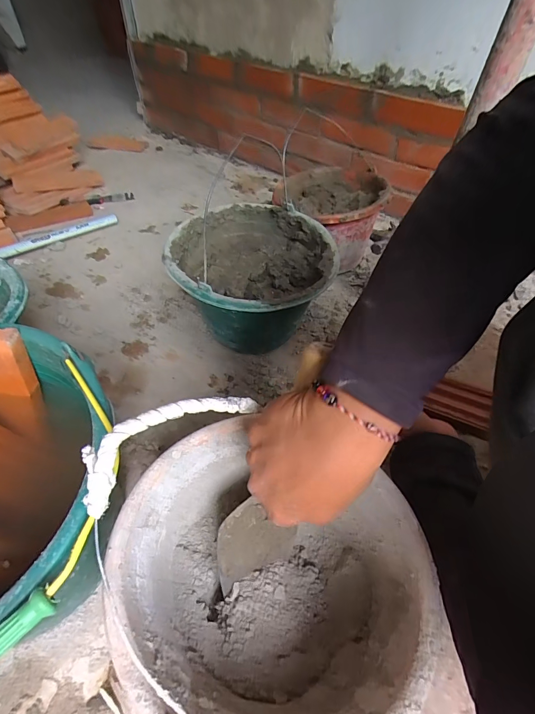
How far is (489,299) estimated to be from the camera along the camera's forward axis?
0.19 metres

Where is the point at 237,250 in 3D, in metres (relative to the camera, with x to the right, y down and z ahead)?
(-0.056, -0.194, 0.640)

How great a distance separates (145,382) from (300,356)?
0.28 meters

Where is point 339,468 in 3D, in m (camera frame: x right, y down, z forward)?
(0.042, 0.065, 0.205)

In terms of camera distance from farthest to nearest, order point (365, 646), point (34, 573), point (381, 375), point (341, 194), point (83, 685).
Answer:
1. point (341, 194)
2. point (83, 685)
3. point (365, 646)
4. point (34, 573)
5. point (381, 375)

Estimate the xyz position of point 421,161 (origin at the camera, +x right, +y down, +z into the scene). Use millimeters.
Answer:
(400, -507, 908)

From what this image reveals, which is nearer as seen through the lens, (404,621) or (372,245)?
(404,621)

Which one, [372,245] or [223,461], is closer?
[223,461]

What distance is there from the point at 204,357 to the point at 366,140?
2.365 ft

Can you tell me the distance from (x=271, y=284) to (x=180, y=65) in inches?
44.52

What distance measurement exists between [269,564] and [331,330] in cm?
43.7

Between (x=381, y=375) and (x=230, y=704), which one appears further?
(x=230, y=704)

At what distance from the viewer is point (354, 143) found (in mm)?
913

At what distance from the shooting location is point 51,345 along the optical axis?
346 mm

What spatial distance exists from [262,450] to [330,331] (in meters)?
0.47

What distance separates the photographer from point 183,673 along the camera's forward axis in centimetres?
25.9

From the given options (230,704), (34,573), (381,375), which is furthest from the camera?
(230,704)

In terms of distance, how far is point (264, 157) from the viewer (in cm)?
121.9

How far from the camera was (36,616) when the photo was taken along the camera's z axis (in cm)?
20.2

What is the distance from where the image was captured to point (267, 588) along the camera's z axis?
33.6cm

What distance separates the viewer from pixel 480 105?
0.44 metres

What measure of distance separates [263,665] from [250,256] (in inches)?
21.75

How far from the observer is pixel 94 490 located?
21.6cm
